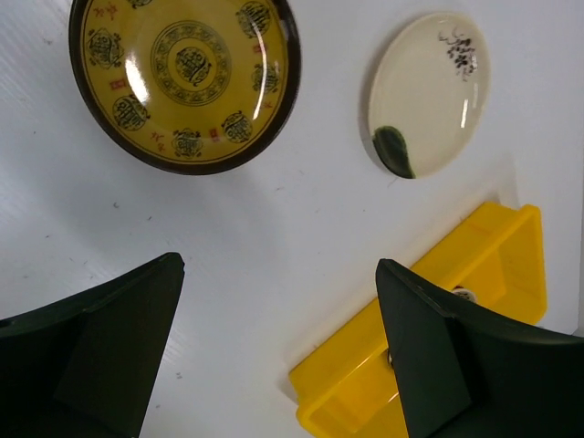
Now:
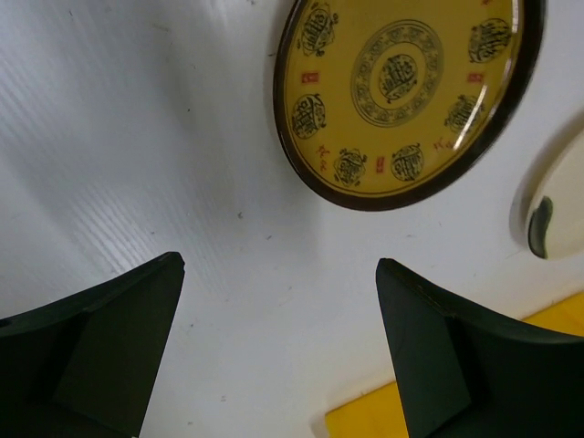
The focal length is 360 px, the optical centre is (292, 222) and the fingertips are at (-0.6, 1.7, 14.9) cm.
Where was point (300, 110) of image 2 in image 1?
[121, 110]
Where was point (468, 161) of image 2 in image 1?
[284, 112]
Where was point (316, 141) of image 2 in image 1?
[147, 130]
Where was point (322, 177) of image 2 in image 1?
[164, 156]
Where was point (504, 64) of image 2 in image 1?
[276, 31]
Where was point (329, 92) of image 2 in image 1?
[140, 91]
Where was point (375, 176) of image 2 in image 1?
[213, 145]
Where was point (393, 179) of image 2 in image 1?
[230, 143]
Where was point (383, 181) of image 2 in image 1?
[222, 147]
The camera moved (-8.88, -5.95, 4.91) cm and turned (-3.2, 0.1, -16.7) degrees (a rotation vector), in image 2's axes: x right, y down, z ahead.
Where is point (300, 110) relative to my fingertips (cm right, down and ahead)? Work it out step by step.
Same point in image 1: (121, 110)
Lens distortion: small
With the camera's turn undone = (121, 110) rotated by (3.2, -0.1, 16.7) degrees = (160, 42)
Shift in x = 160 - 300 = -140 px
Pixels from centre = 160 - 292 = -132 px
Depth = (focal length * move right - pixels from centre * move ahead) / shift = (360 * (-8.88) - (-132) * 4.91) / (-140) = (-3196.8 - (-648.12)) / (-140) = -2548.68 / (-140) = 18.2 cm
Right of the camera = (x - centre x) * depth / focal length = (300 - 292) * 18.2 / 360 = 0.4 cm
Down from the camera = (y - centre y) * depth / focal length = (110 - 222) * 18.2 / 360 = -5.7 cm
Offset = (right, down, depth) - fingertips = (0.4, -5.7, 18.2) - (-0.6, 1.7, 14.9) = (1.0, -7.4, 3.3) cm
Between the fingers? no
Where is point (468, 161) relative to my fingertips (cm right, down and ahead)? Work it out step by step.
Same point in image 1: (284, 112)
Lens distortion: small
With the camera's turn undone = (284, 112) rotated by (3.2, -0.1, 16.7) degrees = (319, 92)
Shift in x = 319 - 468 = -149 px
Pixels from centre = 319 - 292 = 27 px
Depth = (focal length * move right - pixels from centre * move ahead) / shift = (360 * (-8.88) - 27 * 4.91) / (-149) = (-3196.8 - 132.57) / (-149) = -3329.37 / (-149) = 22.3 cm
Right of the camera = (x - centre x) * depth / focal length = (468 - 292) * 22.3 / 360 = 10.9 cm
Down from the camera = (y - centre y) * depth / focal length = (161 - 222) * 22.3 / 360 = -3.8 cm
Offset = (right, down, depth) - fingertips = (10.9, -3.8, 22.3) - (-0.6, 1.7, 14.9) = (11.5, -5.5, 7.4) cm
Between the fingers? no
